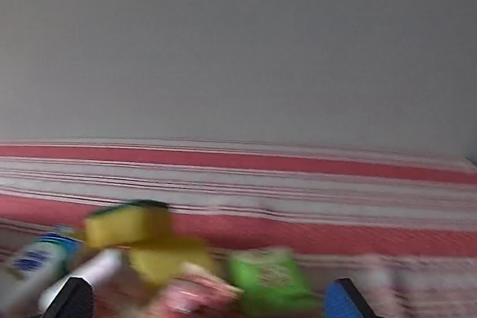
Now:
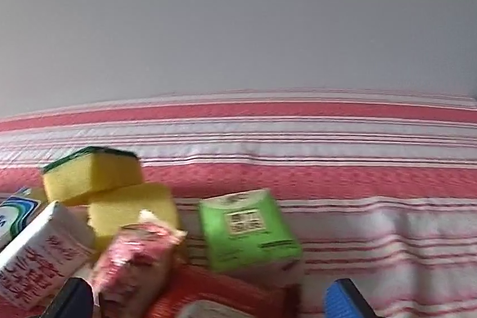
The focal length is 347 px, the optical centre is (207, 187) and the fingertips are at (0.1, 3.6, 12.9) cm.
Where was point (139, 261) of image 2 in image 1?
[201, 310]
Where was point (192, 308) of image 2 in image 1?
out of view
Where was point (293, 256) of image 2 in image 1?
[311, 306]
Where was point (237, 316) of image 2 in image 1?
out of view
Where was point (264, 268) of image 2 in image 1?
[288, 314]
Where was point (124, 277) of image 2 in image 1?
out of view
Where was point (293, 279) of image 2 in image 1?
out of view
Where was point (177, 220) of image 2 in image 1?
[215, 271]
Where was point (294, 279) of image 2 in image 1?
out of view
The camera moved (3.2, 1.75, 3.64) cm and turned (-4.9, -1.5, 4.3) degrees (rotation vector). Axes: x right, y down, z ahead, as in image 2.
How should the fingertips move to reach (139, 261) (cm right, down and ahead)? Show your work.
In image 1: (201, 310)
Lens distortion: small
With the camera's turn undone = (201, 310) rotated by (4.9, 1.5, -4.3) degrees = (218, 277)
Disparity in x = 218 − 139 = 79 px
Pixels from centre = 218 − 207 = 11 px
Depth = (focal length × move right − pixels from centre × move ahead) / disparity = (347 × 3.2 − 11 × 3.64) / 79 = (1110.4 − 40.04) / 79 = 1070.36 / 79 = 13.5 cm
Right of the camera = (x − centre x) × depth / focal length = (139 − 207) × 13.5 / 347 = -2.6 cm
Down from the camera = (y − centre y) × depth / focal length = (261 − 187) × 13.5 / 347 = 2.9 cm
From the fingertips = (right, down, depth) − fingertips = (-2.6, 2.9, 13.5) − (0.1, 3.6, 12.9) = (-2.7, -0.7, 0.6) cm
Is that point where the fingertips would close? maybe
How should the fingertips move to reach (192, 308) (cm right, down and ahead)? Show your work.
In image 1: out of view, so can't triangulate
Depth ≈ 13.8 cm
Right of the camera ≈ -0.6 cm
Down from the camera ≈ 5.0 cm
From the fingertips = (right, down, depth) − fingertips = (-0.6, 5.0, 13.8) − (0.1, 3.6, 12.9) = (-0.7, 1.4, 0.9) cm
Is that point where the fingertips would close? maybe
